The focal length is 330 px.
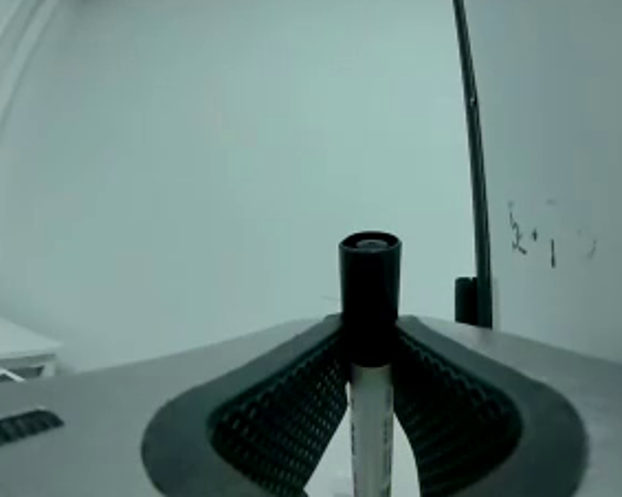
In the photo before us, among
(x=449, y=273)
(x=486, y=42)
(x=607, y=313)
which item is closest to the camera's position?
(x=607, y=313)

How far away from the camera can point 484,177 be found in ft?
0.62

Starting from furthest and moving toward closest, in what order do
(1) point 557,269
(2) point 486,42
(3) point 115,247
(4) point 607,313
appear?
(3) point 115,247 > (2) point 486,42 > (1) point 557,269 > (4) point 607,313

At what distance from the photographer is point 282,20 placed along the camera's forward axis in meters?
1.55

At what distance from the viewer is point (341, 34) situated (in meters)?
1.49

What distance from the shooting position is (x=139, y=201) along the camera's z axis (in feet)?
5.13

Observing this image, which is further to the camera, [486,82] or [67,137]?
[67,137]

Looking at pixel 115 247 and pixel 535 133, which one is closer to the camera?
pixel 535 133

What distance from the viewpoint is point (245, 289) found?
1.46 m

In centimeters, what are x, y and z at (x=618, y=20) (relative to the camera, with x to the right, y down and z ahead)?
(9.1, -6.1, 5.7)

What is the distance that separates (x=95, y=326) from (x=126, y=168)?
2.553 ft

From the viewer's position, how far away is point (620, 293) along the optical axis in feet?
0.25

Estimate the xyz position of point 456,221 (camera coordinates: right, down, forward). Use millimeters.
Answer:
(614, -96, 1346)

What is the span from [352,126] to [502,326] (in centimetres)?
141.1

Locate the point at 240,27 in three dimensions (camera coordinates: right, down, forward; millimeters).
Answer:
(-436, -1188, 1576)

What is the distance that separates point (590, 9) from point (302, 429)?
0.16 meters

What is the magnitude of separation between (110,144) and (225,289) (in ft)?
3.26

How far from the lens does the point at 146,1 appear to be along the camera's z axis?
5.595 feet

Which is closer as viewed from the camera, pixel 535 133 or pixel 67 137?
pixel 535 133

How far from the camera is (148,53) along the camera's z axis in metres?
1.65

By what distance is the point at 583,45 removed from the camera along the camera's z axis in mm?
76

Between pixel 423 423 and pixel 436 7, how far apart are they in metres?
2.02

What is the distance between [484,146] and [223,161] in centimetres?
146.8
